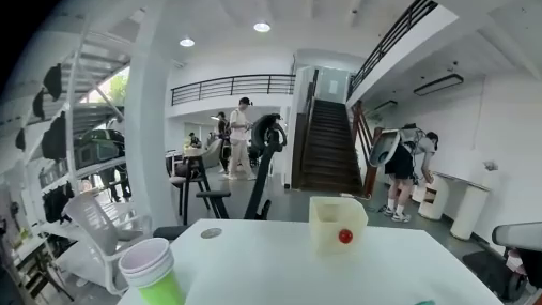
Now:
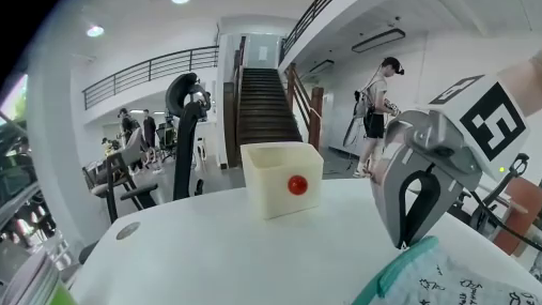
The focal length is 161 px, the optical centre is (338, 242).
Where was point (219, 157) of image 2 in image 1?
[284, 177]
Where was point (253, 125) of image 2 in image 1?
[319, 154]
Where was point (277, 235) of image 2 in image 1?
[324, 271]
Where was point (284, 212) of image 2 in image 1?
[334, 252]
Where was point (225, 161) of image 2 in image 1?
[288, 181]
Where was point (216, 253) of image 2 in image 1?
[281, 273]
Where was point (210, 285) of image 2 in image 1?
[274, 293]
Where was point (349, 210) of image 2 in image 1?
[382, 260]
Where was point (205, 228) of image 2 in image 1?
[274, 252]
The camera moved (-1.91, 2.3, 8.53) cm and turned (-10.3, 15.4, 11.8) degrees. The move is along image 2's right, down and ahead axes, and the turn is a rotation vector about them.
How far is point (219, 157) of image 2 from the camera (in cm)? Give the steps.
Same point in image 1: (284, 177)
Lens distortion: too large to triangulate
Depth by eye ≈ 192.1 cm
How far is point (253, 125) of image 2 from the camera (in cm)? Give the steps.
Same point in image 1: (319, 154)
Lens distortion: too large to triangulate
Depth by eye ≈ 235.1 cm
